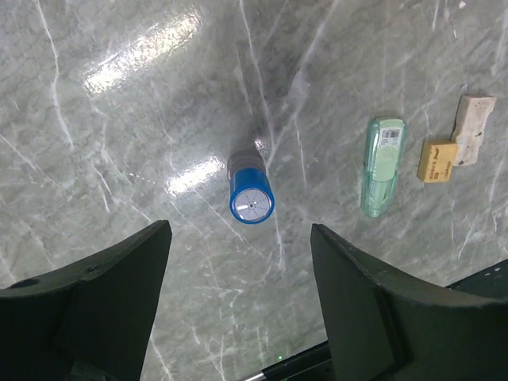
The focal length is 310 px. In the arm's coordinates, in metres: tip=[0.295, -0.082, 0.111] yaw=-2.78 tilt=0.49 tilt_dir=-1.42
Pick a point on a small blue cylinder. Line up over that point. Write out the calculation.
Small blue cylinder: at (250, 199)
Where the gripper would land: (236, 195)
Gap right in the picture ≈ 0.009 m
Gap up in the picture ≈ -0.002 m
Picture right, in the arm's axes = (cos(yaw), sin(yaw)) = (cos(-2.78), sin(-2.78)) = (-0.935, -0.354)
Picture up, in the arm's axes = (-sin(yaw), cos(yaw)) = (0.354, -0.935)
Move = gap right × picture right + gap up × picture up = 0.009 × (-0.935, -0.354) + (-0.002) × (0.354, -0.935) = (-0.009, -0.001) m
New position = tip + move = (0.295, -0.082) + (-0.009, -0.001) = (0.286, -0.083) m
Length of the move = √((-0.009)² + (-0.001)²) = 0.009 m
Lined up before moving (within 0.02 m)? 0.009 < 0.02, so yes
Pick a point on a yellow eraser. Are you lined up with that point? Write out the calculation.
Yellow eraser: at (437, 161)
Where the gripper would land: (236, 195)
Gap right in the picture ≈ 0.163 m
Gap up in the picture ≈ 0.001 m
Picture right, in the arm's axes = (cos(yaw), sin(yaw)) = (cos(-2.78), sin(-2.78)) = (-0.935, -0.354)
Picture up, in the arm's axes = (-sin(yaw), cos(yaw)) = (0.354, -0.935)
Move = gap right × picture right + gap up × picture up = 0.163 × (-0.935, -0.354) + 0.001 × (0.354, -0.935) = (-0.152, -0.059) m
New position = tip + move = (0.295, -0.082) + (-0.152, -0.059) = (0.143, -0.141) m
Length of the move = √((-0.152)² + (-0.059)²) = 0.163 m
Lined up (within 0.02 m)? 0.163 ≥ 0.02, so no
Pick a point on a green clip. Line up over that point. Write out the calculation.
Green clip: at (382, 164)
Where the gripper would land: (236, 195)
Gap right in the picture ≈ 0.116 m
Gap up in the picture ≈ 0.001 m
Picture right, in the arm's axes = (cos(yaw), sin(yaw)) = (cos(-2.78), sin(-2.78)) = (-0.935, -0.354)
Picture up, in the arm's axes = (-sin(yaw), cos(yaw)) = (0.354, -0.935)
Move = gap right × picture right + gap up × picture up = 0.116 × (-0.935, -0.354) + 0.001 × (0.354, -0.935) = (-0.108, -0.042) m
New position = tip + move = (0.295, -0.082) + (-0.108, -0.042) = (0.187, -0.124) m
Length of the move = √((-0.108)² + (-0.042)²) = 0.116 m
Lined up before moving (within 0.02 m)? 0.116 ≥ 0.02, so no
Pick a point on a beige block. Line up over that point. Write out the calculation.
Beige block: at (473, 128)
Where the gripper would land: (236, 195)
Gap right in the picture ≈ 0.186 m
Gap up in the picture ≈ 0.028 m
Picture right, in the arm's axes = (cos(yaw), sin(yaw)) = (cos(-2.78), sin(-2.78)) = (-0.935, -0.354)
Picture up, in the arm's axes = (-sin(yaw), cos(yaw)) = (0.354, -0.935)
Move = gap right × picture right + gap up × picture up = 0.186 × (-0.935, -0.354) + 0.028 × (0.354, -0.935) = (-0.164, -0.092) m
New position = tip + move = (0.295, -0.082) + (-0.164, -0.092) = (0.131, -0.174) m
Length of the move = √((-0.164)² + (-0.092)²) = 0.188 m
Lined up before moving (within 0.02 m)? 0.188 ≥ 0.02, so no
